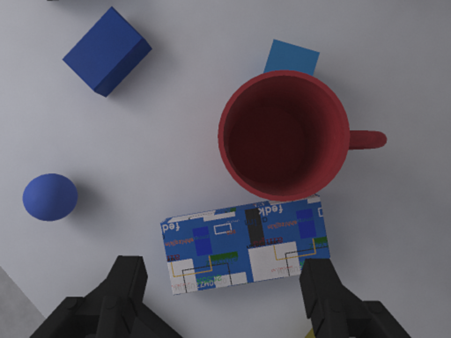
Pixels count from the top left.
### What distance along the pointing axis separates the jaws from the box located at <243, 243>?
Approximately 7.1 centimeters

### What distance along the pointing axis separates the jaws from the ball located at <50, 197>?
Approximately 8.7 centimeters

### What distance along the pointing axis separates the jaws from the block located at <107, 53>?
Approximately 16.6 centimeters

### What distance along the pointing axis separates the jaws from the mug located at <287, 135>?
Approximately 13.9 centimeters

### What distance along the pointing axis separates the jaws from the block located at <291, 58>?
Approximately 14.7 centimeters

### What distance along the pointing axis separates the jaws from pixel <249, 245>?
Approximately 7.0 centimeters

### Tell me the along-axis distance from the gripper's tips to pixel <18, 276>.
Approximately 7.1 centimeters

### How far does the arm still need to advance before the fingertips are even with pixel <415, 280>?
Approximately 6.4 centimeters

